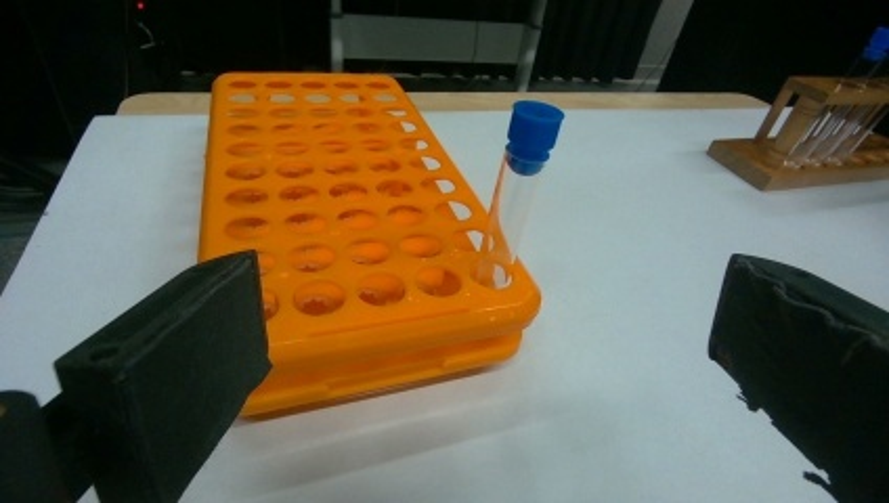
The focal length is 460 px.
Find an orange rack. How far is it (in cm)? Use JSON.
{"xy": [338, 193], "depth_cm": 22.2}
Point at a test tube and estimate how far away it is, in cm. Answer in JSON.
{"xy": [535, 120], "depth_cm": 13.7}
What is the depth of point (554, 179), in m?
0.35
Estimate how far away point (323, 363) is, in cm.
15.5
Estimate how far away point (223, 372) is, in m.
0.07
